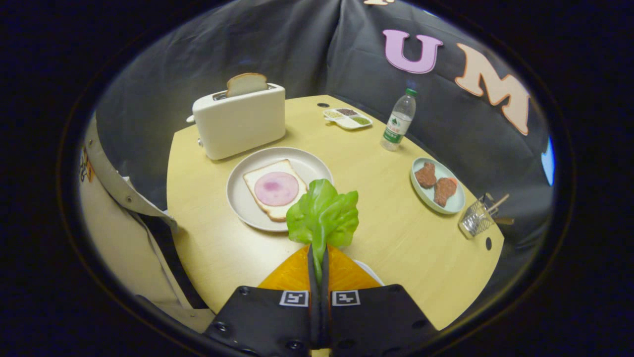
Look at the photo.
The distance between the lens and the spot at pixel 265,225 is 24.6 centimetres.
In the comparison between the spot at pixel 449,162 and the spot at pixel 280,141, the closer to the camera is the spot at pixel 280,141.
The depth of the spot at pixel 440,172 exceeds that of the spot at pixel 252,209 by 13.5 centimetres.
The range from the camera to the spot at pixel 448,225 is 29.9 centimetres.
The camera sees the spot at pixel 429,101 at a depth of 43.8 centimetres.
